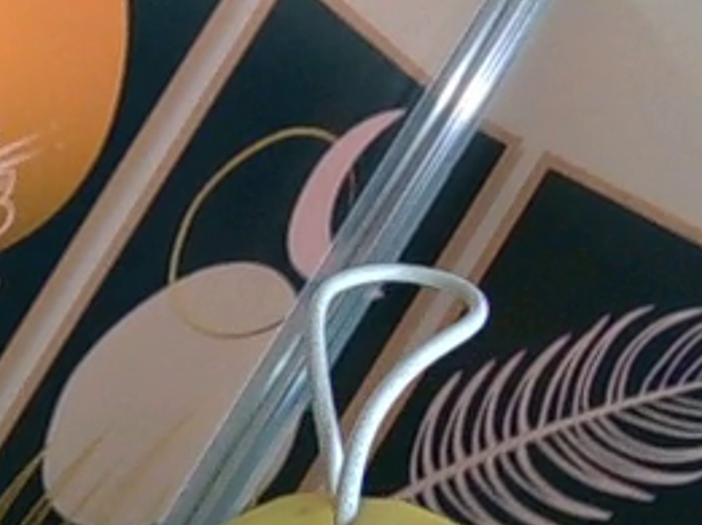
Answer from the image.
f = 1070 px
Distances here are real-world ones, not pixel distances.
Can you estimate how far point (544, 52) is from point (267, 496)?
Answer: 0.44 m
Which of point (622, 440) and point (267, 496) is at the greater distance from the camera?
Answer: point (267, 496)
what's the real distance point (439, 44) to point (622, 440)
Answer: 0.34 m
Estimate the distance between the camera and point (412, 321).
Answer: 0.90 m
What's the distance from my viewpoint to point (455, 453)?
Answer: 0.85 m
Point (439, 44) — depth?
Answer: 0.88 m
How much distance separates the camera from point (636, 184)?
Answer: 0.82 m
How far is point (544, 52) from where the picture was taken?
Answer: 0.89 m
